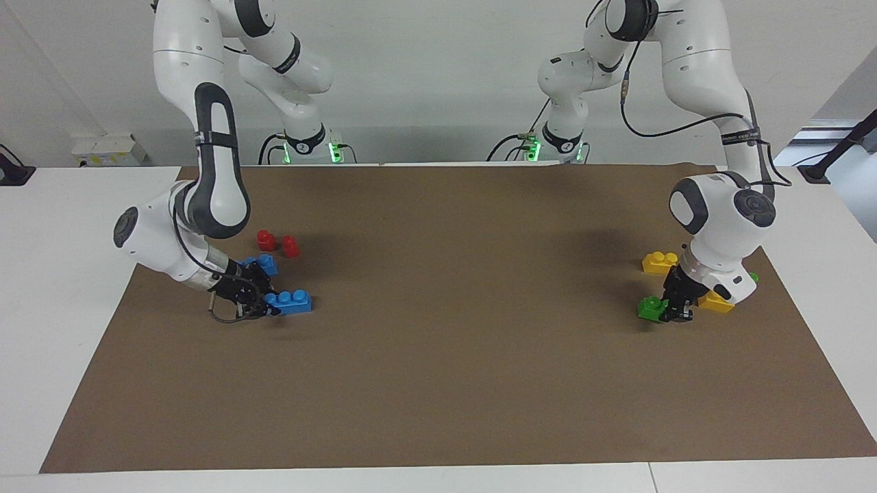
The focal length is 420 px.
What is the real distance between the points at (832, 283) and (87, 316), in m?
1.770
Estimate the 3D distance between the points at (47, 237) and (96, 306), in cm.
28.8
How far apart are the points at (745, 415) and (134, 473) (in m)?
1.177
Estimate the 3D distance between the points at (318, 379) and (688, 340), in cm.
81.4
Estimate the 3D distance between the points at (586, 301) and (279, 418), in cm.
71.1
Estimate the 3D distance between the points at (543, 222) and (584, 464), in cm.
58.7
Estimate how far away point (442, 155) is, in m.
2.042
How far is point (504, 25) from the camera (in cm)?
154.7
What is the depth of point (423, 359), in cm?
90.3
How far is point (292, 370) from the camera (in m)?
0.884
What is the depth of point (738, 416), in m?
0.846
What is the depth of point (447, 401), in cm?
85.4
